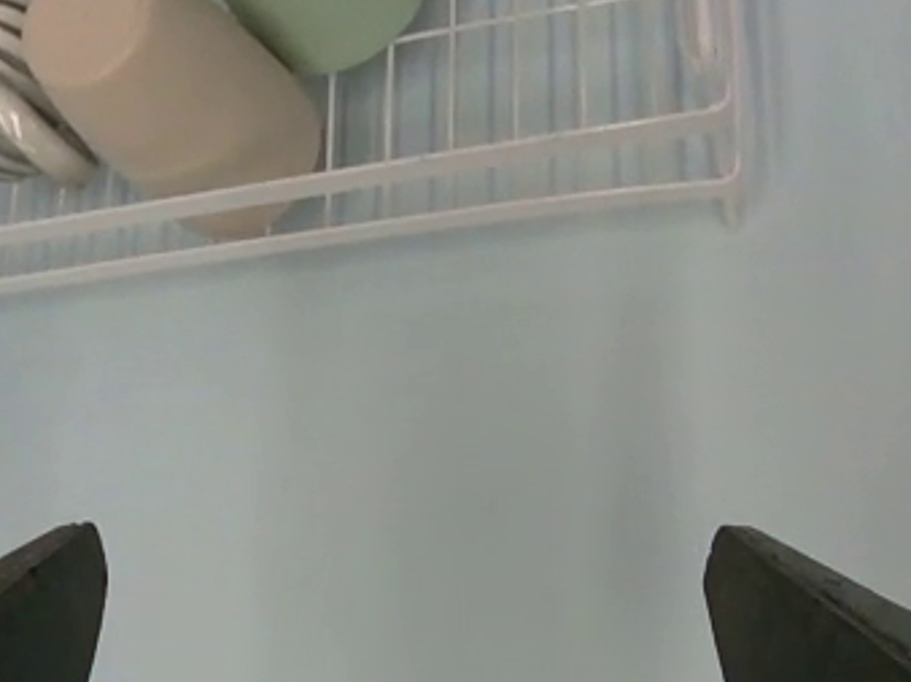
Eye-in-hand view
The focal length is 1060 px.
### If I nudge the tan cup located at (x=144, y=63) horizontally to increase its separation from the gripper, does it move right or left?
Left.

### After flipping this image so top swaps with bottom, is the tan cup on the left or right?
Left.

